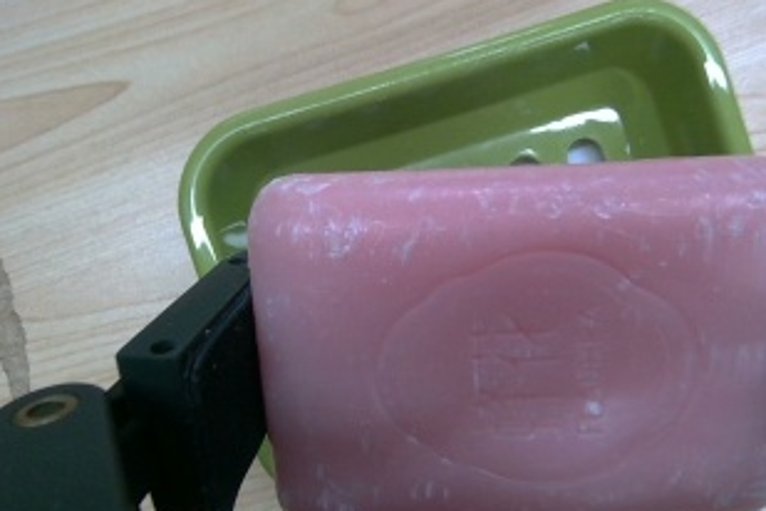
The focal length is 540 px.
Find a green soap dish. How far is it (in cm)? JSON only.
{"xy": [457, 105], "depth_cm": 13.2}
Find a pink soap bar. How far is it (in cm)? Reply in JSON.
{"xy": [531, 341], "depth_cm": 7.3}
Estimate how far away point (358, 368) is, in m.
0.07
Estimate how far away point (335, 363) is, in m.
0.07
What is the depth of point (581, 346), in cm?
7.3
